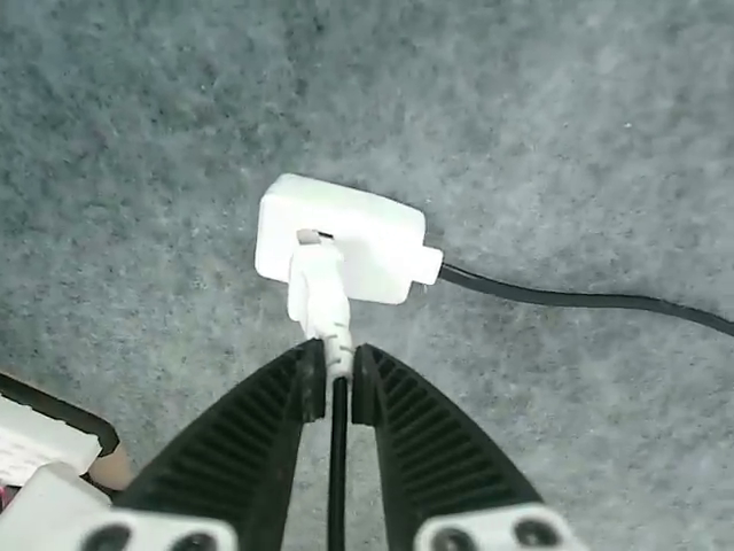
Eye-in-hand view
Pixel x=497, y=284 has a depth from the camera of 7.0 inches.
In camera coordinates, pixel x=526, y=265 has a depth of 6.8 inches.
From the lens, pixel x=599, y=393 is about 7.8 inches away.
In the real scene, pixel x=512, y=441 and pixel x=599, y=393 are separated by 1.6 inches, point to point.
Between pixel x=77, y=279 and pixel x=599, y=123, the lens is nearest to pixel x=599, y=123.
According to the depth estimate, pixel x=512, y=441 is 8.5 inches from the camera.
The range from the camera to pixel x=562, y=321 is 7.2 inches.
